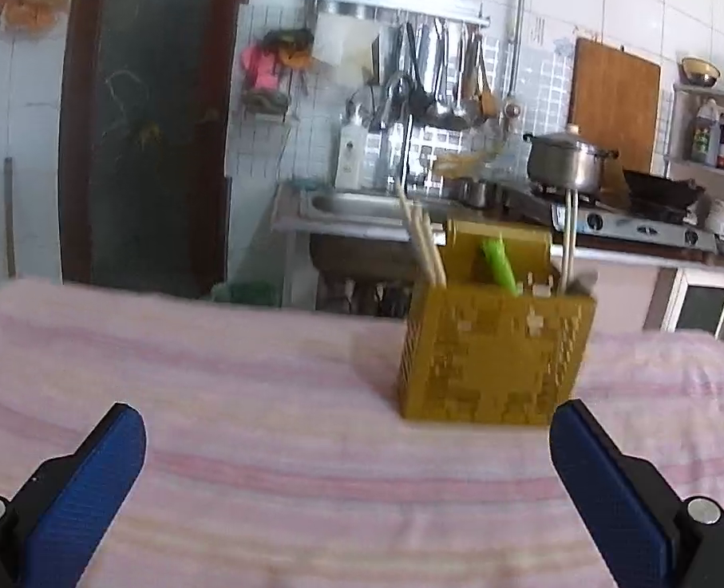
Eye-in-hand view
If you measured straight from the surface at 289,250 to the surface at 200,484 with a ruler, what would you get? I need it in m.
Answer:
0.887 m
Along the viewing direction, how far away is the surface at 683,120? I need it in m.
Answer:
1.679 m
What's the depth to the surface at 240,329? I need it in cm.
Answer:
52.6 cm
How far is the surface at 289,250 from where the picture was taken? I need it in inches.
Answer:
45.6 in
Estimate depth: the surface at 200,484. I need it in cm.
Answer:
30.4 cm
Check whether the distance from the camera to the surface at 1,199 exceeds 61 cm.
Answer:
yes
